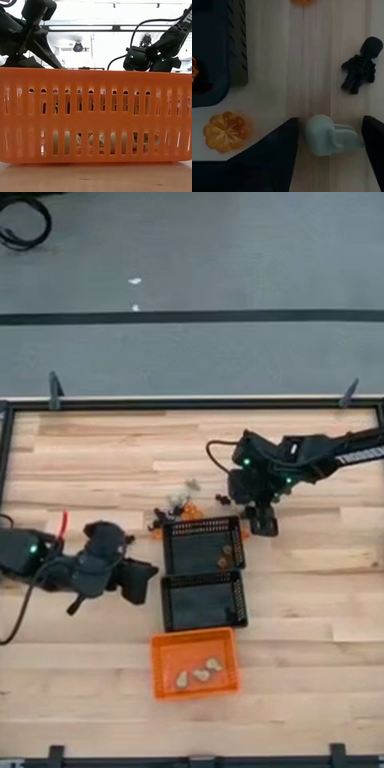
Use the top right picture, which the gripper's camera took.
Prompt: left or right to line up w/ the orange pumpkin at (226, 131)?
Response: That's left.

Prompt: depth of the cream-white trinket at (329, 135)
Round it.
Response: Its depth is about 9 cm.

